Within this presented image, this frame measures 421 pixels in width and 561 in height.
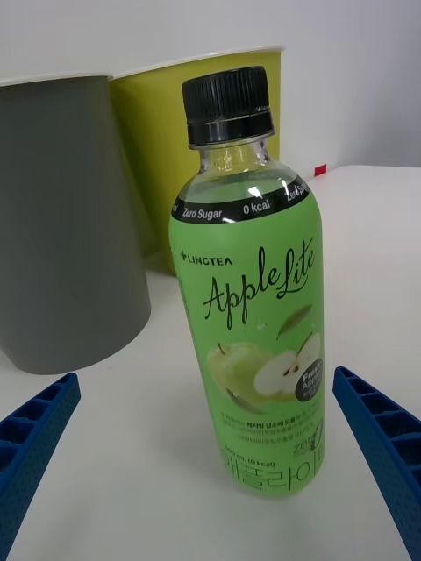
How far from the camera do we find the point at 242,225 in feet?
0.382

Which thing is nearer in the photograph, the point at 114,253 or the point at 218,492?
the point at 218,492

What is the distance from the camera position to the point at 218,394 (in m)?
0.161

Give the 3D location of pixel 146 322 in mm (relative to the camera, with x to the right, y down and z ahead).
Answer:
(-66, 42, 368)

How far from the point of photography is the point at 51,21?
37.2 cm

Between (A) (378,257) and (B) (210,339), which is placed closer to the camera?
(B) (210,339)

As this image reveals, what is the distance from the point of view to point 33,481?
100 millimetres

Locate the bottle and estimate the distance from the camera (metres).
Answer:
(250, 333), 0.135 metres

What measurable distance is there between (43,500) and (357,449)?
0.194 m

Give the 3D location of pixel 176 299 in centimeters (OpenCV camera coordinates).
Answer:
(-3.8, 2.0, 40.3)

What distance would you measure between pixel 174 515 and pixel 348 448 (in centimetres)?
10.9

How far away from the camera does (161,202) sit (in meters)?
0.387

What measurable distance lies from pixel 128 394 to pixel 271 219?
21.6cm

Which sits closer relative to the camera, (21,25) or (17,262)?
(17,262)

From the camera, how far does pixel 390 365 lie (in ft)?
0.857

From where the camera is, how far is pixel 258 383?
147 mm

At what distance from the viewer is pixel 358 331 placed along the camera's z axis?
0.992ft

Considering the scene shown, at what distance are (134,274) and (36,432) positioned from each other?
23.9cm
